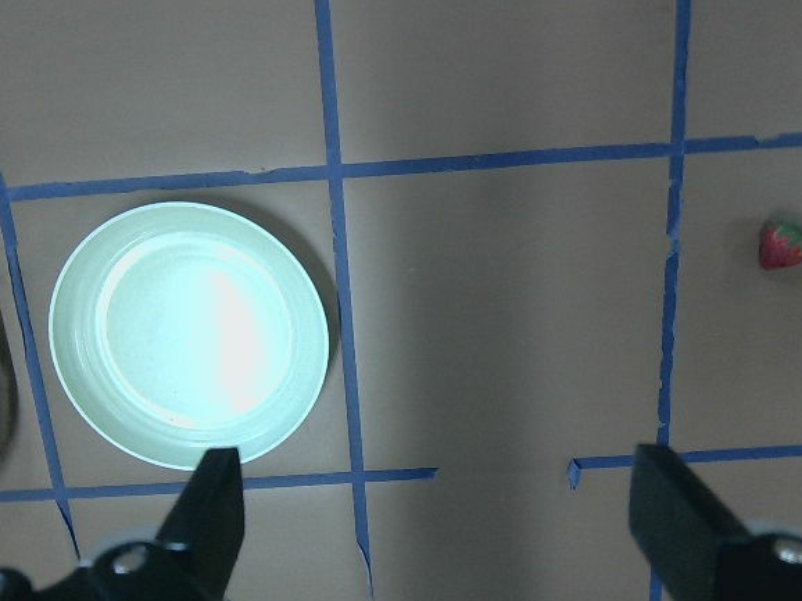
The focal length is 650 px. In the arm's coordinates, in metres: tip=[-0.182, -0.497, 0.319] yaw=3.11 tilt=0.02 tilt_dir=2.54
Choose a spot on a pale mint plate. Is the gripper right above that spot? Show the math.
Pale mint plate: at (188, 326)
Going straight down, the gripper lands at: (408, 266)
Offset right in the image ≈ -0.162 m
Offset up in the image ≈ -0.041 m
Image right, in the arm's axes = (cos(yaw), sin(yaw)) = (cos(3.11), sin(3.11)) = (-1.000, 0.032)
Image up, in the arm's axes = (-sin(yaw), cos(yaw)) = (-0.032, -1.000)
Move = offset right × image right + offset up × image up = -0.162 × (-1.000, 0.032) + (-0.041) × (-0.032, -1.000) = (0.163, 0.036) m
Target = tip + move = (-0.182, -0.497) + (0.163, 0.036) = (-0.019, -0.461) m
Distance to move = √(0.163² + 0.036²) = 0.167 m
Lined up (within 0.02 m)? 0.167 ≥ 0.02, so no
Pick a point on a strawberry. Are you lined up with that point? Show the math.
Strawberry: at (786, 246)
Going straight down, the gripper lands at: (408, 266)
Offset right in the image ≈ 0.256 m
Offset up in the image ≈ 0.012 m
Image right, in the arm's axes = (cos(yaw), sin(yaw)) = (cos(3.11), sin(3.11)) = (-1.000, 0.032)
Image up, in the arm's axes = (-sin(yaw), cos(yaw)) = (-0.032, -1.000)
Move = offset right × image right + offset up × image up = 0.256 × (-1.000, 0.032) + 0.012 × (-0.032, -1.000) = (-0.256, -0.004) m
Target = tip + move = (-0.182, -0.497) + (-0.256, -0.004) = (-0.438, -0.501) m
Distance to move = √((-0.256)² + (-0.004)²) = 0.256 m
Lined up (within 0.02 m)? 0.256 ≥ 0.02, so no
